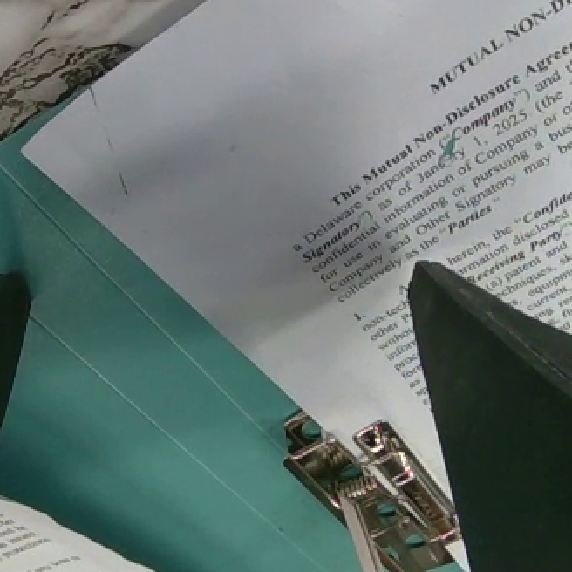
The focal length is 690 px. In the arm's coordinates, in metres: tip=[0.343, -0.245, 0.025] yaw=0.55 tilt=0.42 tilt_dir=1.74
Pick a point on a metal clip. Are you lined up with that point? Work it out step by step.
Metal clip: at (403, 506)
Spot straight below the gripper: (213, 259)
Offset right in the picture ~ 0.056 m
Offset up in the picture ~ -0.095 m
Picture right, in the arm's axes = (cos(yaw), sin(yaw)) = (cos(0.55), sin(0.55)) = (0.853, 0.523)
Picture up, in the arm's axes = (-sin(yaw), cos(yaw)) = (-0.523, 0.853)
Move = offset right * picture right + offset up * picture up = 0.056 * (0.853, 0.523) + (-0.095) * (-0.523, 0.853) = (0.097, -0.052) m
New position = tip + move = (0.343, -0.245) + (0.097, -0.052) = (0.440, -0.297) m
Distance to move = sqrt(0.097**2 + (-0.052)**2) = 0.110 m
Lined up (within 0.02 m)? 0.110 >= 0.02, so no
